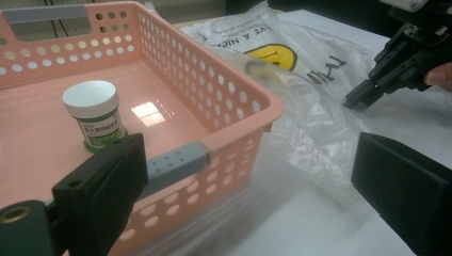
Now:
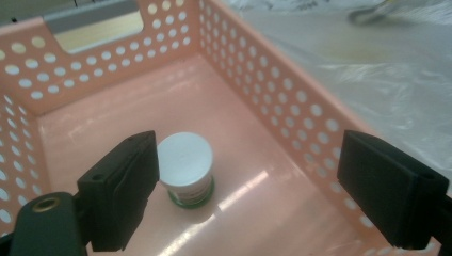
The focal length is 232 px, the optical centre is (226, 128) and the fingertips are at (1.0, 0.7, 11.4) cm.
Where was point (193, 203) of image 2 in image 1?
[100, 144]
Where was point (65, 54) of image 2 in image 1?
[17, 41]
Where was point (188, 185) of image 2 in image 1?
[88, 106]
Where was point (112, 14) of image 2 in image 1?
[63, 14]
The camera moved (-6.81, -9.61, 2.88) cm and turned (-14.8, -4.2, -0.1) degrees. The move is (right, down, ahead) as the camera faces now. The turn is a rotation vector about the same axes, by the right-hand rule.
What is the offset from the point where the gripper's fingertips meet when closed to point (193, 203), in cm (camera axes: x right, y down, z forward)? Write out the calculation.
Match in image 1: (100, 144)
Lens distortion: small
Corrected for the turn = (100, 144) rotated by (14.8, 4.2, 0.1) degrees = (120, 84)
Shift in y = 84 - 203 = -119 px
Pixels from centre = 84 - 128 = -44 px
Depth = (focal length * move down - pixels from centre * move ahead) / shift = (232 * (-9.61) - (-44) * 2.88) / (-119) = (-2229.52 - (-126.72)) / (-119) = -2102.8 / (-119) = 17.7 cm
Right of the camera = (x - centre x) * depth / focal length = (193 - 226) * 17.7 / 232 = -2.5 cm
Down from the camera = (y - centre y) * depth / focal length = (203 - 128) * 17.7 / 232 = 5.7 cm
Offset = (right, down, depth) - fingertips = (-2.5, 5.7, 17.7) - (1.0, 0.7, 11.4) = (-3.5, 5.0, 6.3) cm
Between the fingers? no
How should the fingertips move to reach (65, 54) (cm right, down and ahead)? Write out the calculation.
Match in image 1: (17, 41)
Lens distortion: small
Corrected for the turn = (17, 41) rotated by (14.8, 4.2, 0.1) degrees = (20, -28)
Shift in y = -28 - 54 = -82 px
Pixels from centre = -28 - 128 = -156 px
Depth = (focal length * move down - pixels from centre * move ahead) / shift = (232 * (-9.61) - (-156) * 2.88) / (-82) = (-2229.52 - (-449.28)) / (-82) = -1780.24 / (-82) = 21.7 cm
Right of the camera = (x - centre x) * depth / focal length = (65 - 226) * 21.7 / 232 = -15.1 cm
Down from the camera = (y - centre y) * depth / focal length = (54 - 128) * 21.7 / 232 = -6.9 cm
Offset = (right, down, depth) - fingertips = (-15.1, -6.9, 21.7) - (1.0, 0.7, 11.4) = (-16.1, -7.6, 10.3) cm
Between the fingers? no
